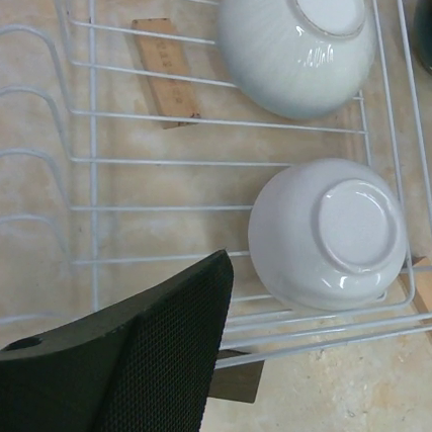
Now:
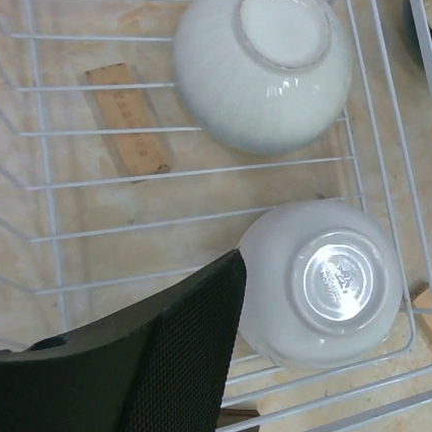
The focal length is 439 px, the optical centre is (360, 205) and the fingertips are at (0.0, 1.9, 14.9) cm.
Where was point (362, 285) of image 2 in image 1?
[377, 232]
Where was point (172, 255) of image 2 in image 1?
[193, 199]
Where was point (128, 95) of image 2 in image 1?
[170, 47]
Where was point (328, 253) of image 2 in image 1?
[349, 199]
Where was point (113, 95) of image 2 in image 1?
[157, 45]
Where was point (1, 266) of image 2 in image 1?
[33, 186]
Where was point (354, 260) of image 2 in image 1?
[371, 209]
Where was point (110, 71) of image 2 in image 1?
[155, 24]
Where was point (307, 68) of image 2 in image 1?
[344, 37]
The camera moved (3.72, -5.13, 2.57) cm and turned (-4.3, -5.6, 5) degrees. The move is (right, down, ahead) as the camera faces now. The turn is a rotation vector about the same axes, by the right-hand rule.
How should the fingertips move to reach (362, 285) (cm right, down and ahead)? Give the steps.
Same point in image 1: (377, 232)
Lens distortion: small
Without the rotation = (377, 232) rotated by (4.3, 5.6, -5) degrees = (421, 196)
Shift in y = 196 - 285 = -89 px
Pixels from centre = 196 - 205 = -9 px
Depth = (focal length * move down - pixels from centre * move ahead) / shift = (439 * (-5.13) - (-9) * 2.57) / (-89) = (-2252.07 - (-23.13)) / (-89) = -2228.94 / (-89) = 25.0 cm
Right of the camera = (x - centre x) * depth / focal length = (362 - 360) * 25.0 / 439 = 0.1 cm
Down from the camera = (y - centre y) * depth / focal length = (285 - 205) * 25.0 / 439 = 4.6 cm
From the fingertips = (right, down, depth) - fingertips = (0.1, 4.6, 25.0) - (0.0, 1.9, 14.9) = (0.1, 2.7, 10.1) cm
Between the fingers? no
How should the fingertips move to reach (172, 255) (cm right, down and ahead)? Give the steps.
Same point in image 1: (193, 199)
Lens distortion: small
Without the rotation = (193, 199) rotated by (4.3, 5.6, -5) degrees = (239, 179)
Shift in y = 179 - 255 = -76 px
Pixels from centre = 179 - 205 = -26 px
Depth = (focal length * move down - pixels from centre * move ahead) / shift = (439 * (-5.13) - (-26) * 2.57) / (-76) = (-2252.07 - (-66.82)) / (-76) = -2185.25 / (-76) = 28.8 cm
Right of the camera = (x - centre x) * depth / focal length = (172 - 360) * 28.8 / 439 = -12.3 cm
Down from the camera = (y - centre y) * depth / focal length = (255 - 205) * 28.8 / 439 = 3.3 cm
From the fingertips = (right, down, depth) - fingertips = (-12.3, 3.3, 28.8) - (0.0, 1.9, 14.9) = (-12.3, 1.4, 13.9) cm
Between the fingers? no
